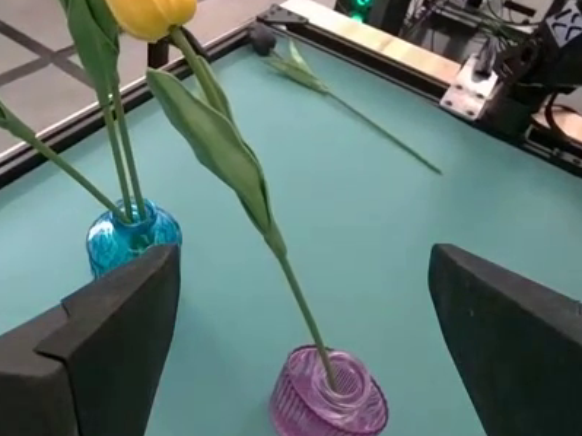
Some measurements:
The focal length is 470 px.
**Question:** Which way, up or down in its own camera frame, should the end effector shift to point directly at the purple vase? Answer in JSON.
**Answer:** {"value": "down"}

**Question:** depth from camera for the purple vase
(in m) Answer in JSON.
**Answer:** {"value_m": 0.275}

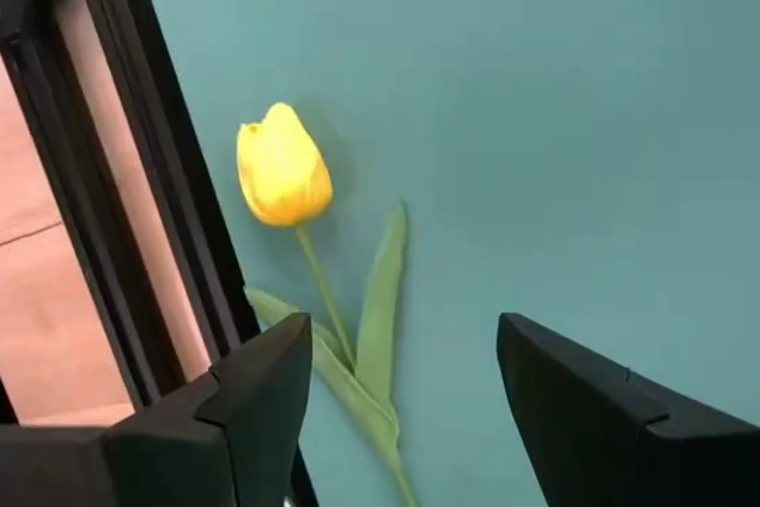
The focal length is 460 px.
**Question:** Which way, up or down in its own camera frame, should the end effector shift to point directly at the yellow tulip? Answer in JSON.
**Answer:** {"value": "up"}

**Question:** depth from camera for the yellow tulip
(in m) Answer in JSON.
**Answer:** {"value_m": 0.197}

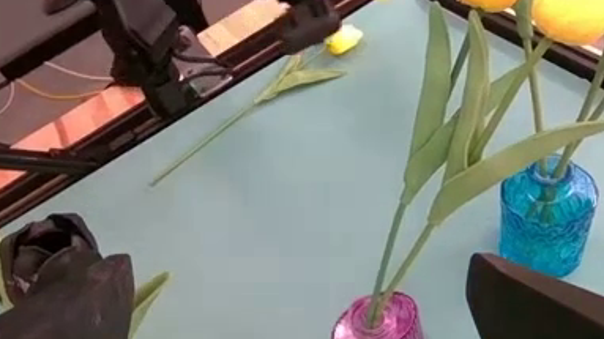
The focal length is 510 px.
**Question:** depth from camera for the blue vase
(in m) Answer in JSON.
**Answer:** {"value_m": 0.365}

